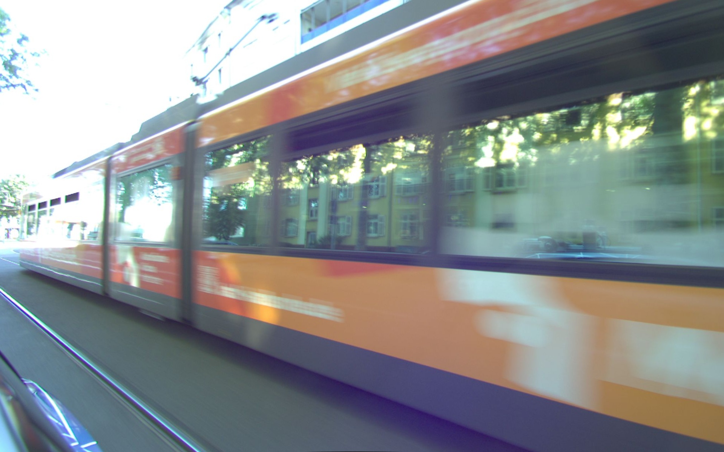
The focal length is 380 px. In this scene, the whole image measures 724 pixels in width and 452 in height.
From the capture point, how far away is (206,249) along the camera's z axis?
4.53 meters

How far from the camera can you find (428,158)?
256 centimetres

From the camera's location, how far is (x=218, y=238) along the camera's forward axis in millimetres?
4275

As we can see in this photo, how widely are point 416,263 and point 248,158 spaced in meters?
2.90

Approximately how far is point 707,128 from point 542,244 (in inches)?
32.7

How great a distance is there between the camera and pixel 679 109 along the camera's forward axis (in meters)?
1.63

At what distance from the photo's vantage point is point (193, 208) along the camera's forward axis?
15.8ft

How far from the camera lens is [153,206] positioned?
19.0 ft

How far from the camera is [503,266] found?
185 inches

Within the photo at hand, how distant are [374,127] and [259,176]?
160 centimetres

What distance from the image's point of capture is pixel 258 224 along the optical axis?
3.78m

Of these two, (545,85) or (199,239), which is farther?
(199,239)

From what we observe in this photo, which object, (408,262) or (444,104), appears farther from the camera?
(408,262)

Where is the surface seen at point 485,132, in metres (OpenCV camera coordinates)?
(0.79, -0.55, 2.30)

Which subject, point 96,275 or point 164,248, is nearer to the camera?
point 164,248

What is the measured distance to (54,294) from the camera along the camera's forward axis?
8.63 m

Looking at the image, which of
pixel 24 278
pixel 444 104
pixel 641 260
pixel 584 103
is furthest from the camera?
pixel 24 278

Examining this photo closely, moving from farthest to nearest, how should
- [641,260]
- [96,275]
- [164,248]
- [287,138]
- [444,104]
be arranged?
[96,275] > [164,248] > [287,138] > [444,104] > [641,260]

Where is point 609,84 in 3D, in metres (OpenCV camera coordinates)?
(1.21, -0.65, 1.80)

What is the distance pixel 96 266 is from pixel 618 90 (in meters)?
8.81

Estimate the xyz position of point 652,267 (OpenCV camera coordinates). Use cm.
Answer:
(136, 19, 172)

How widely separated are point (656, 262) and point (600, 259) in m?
0.22

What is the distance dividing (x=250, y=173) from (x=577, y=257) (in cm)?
314
